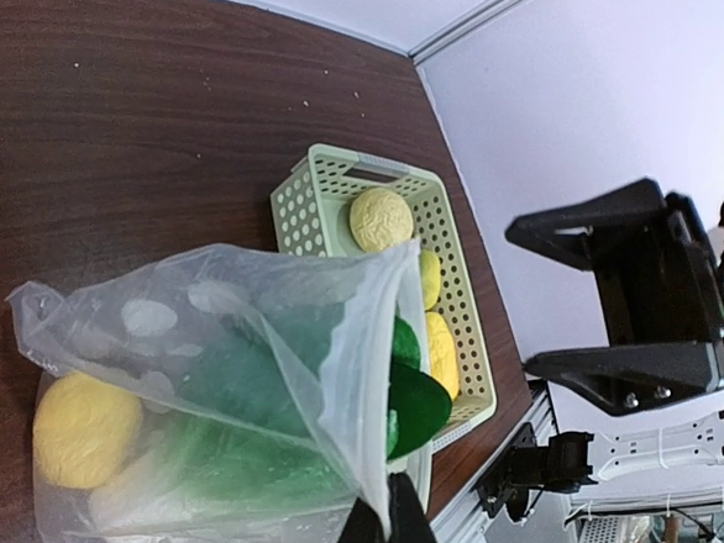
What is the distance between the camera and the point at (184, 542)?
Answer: 203 millimeters
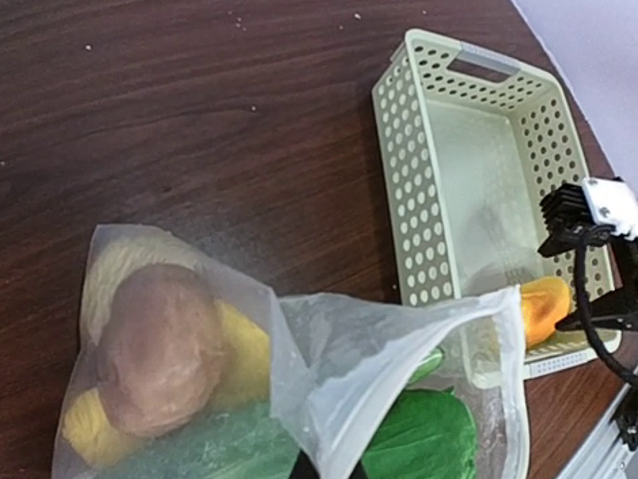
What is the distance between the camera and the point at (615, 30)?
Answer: 536 millimeters
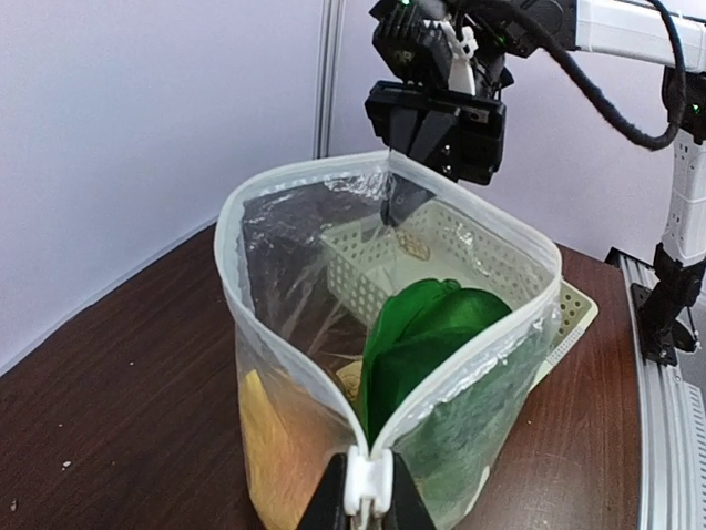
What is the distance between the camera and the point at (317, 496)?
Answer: 69 millimeters
